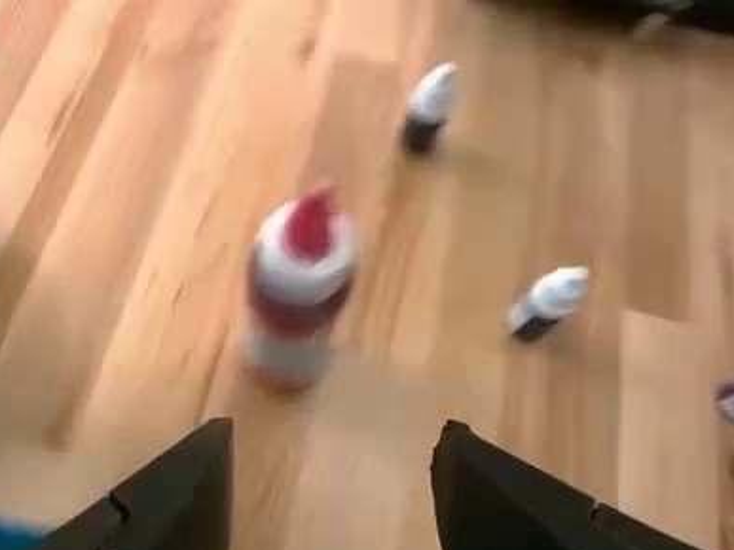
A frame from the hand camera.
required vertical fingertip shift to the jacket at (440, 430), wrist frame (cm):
Not in view
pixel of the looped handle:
Not visible
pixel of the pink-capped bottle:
(298, 285)
